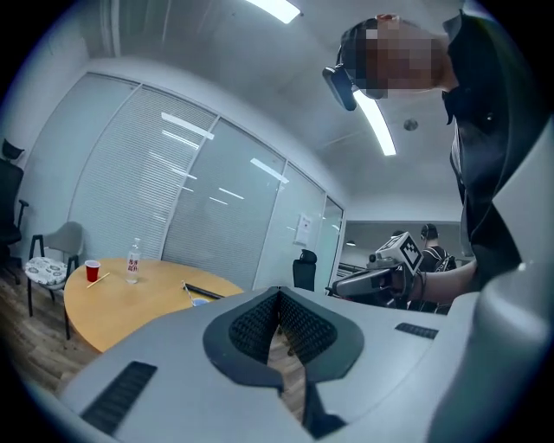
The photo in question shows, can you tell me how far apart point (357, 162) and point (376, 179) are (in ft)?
2.287

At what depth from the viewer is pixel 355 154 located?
99.15 inches

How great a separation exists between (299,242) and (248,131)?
1735mm

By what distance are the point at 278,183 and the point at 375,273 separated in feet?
5.611

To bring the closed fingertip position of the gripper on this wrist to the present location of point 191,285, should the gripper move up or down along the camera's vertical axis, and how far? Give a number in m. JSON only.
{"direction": "down", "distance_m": 0.303}

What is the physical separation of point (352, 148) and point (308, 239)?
7.421 ft

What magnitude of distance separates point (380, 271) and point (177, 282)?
0.956 meters

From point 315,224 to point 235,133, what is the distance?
1870 millimetres

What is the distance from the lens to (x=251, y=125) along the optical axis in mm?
1479

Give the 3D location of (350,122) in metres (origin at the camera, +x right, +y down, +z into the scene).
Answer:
(1.353, -1.868, 1.865)

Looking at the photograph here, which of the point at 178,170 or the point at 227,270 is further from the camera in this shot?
the point at 227,270

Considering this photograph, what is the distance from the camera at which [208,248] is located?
4.092 ft

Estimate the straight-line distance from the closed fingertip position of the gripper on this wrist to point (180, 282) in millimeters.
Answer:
883

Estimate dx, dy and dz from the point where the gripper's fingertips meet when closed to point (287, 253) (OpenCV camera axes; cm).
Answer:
(15.7, 39.8, 179.2)

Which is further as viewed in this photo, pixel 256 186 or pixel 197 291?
pixel 256 186

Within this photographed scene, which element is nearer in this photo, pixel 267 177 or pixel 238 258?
pixel 238 258

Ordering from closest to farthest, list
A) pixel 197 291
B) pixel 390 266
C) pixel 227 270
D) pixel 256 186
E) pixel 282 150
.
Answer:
pixel 390 266 < pixel 197 291 < pixel 227 270 < pixel 256 186 < pixel 282 150

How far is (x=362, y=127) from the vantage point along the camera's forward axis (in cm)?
179.4

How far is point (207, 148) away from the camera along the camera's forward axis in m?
1.183

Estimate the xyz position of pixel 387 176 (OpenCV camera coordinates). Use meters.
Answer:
(2.746, -1.161, 2.575)

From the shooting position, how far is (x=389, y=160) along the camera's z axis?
2.234 metres

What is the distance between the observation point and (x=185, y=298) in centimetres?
52.6

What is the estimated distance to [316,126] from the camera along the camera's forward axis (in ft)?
6.753

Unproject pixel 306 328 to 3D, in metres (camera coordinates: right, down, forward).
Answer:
(0.019, 0.067, 0.069)

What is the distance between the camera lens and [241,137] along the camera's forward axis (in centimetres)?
140.7

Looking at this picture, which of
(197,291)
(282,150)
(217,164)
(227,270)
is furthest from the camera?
(282,150)

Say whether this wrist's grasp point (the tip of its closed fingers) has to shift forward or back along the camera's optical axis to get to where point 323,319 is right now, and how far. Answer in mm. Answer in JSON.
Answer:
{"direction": "back", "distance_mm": 51}
